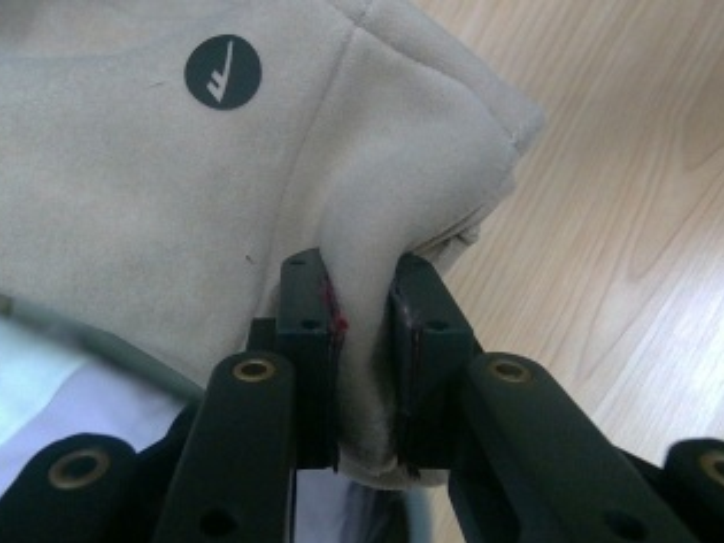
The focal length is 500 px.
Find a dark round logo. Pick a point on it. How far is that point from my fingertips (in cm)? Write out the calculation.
Where the fingertips would meet: at (351, 305), depth: about 11.2 cm
Dark round logo: at (221, 72), depth: about 12.9 cm
Ahead = object depth - fingertip depth = 12.9 - 11.2 = 1.7 cm
Right of the fingertips: about -3.2 cm
Down from the fingertips: about -5.9 cm
Distance = sqrt(ahead^2 + right^2 + down^2) = sqrt(1.7^2 + (-3.2)^2 + (-5.9)^2) = 6.9 cm
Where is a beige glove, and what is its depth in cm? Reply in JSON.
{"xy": [155, 143], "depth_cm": 12.8}
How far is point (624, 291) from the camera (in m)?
0.21
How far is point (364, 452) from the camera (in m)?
0.09
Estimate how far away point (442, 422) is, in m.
0.08
